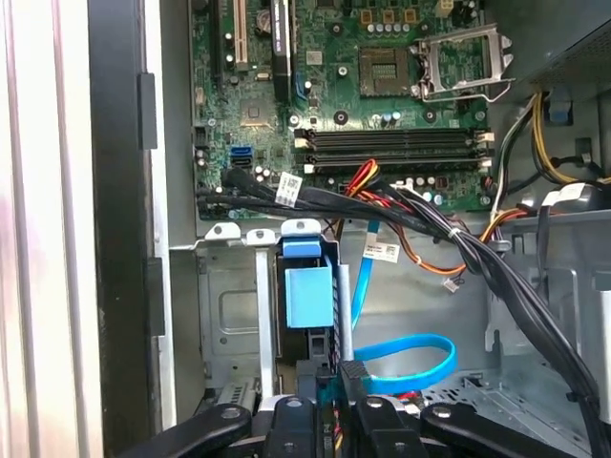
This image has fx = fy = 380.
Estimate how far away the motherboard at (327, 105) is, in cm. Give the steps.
Actual size: about 24.3 cm
Edge pixels: (193, 105), (486, 105)
Size in the image = 486 - 193 = 293 px
Depth = focal length * actual size / size in the image = 380 * 24.3 / 293 = 31.5 cm
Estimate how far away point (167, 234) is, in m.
0.16
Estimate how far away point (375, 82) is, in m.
0.31
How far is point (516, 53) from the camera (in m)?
0.29
